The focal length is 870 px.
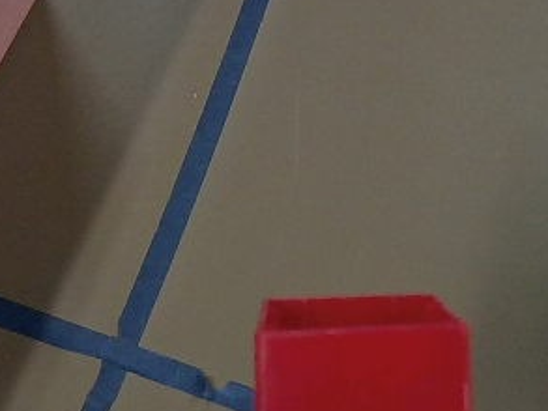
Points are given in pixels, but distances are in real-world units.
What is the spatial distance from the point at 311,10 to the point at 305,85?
0.035 meters

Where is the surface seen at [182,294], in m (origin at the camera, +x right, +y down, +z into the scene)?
(-0.035, 0.034, 0.336)

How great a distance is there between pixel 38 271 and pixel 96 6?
4.39 inches

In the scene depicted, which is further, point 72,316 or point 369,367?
point 72,316

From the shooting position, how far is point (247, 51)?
36.6 cm

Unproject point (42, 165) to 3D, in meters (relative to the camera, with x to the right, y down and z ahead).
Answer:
(-0.089, -0.016, 0.337)

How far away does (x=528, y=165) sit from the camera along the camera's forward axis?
37.9 cm

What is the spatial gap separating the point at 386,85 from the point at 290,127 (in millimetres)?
48

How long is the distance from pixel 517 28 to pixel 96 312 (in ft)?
0.740

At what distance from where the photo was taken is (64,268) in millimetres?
329

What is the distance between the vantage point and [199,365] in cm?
33.1

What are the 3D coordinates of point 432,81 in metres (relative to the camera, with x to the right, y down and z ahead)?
(0.070, -0.055, 0.380)

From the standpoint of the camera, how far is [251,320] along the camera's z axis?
339mm

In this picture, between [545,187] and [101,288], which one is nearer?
[101,288]

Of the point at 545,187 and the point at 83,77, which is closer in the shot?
the point at 83,77

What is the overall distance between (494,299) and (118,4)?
198 mm

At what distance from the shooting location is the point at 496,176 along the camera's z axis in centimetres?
37.5

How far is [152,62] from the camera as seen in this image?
0.356m

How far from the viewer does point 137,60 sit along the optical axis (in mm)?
355

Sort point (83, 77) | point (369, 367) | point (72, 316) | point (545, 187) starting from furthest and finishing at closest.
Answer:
point (545, 187)
point (83, 77)
point (72, 316)
point (369, 367)

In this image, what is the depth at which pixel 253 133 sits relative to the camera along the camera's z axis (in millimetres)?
357

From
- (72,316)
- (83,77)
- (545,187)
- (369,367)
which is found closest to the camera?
(369,367)
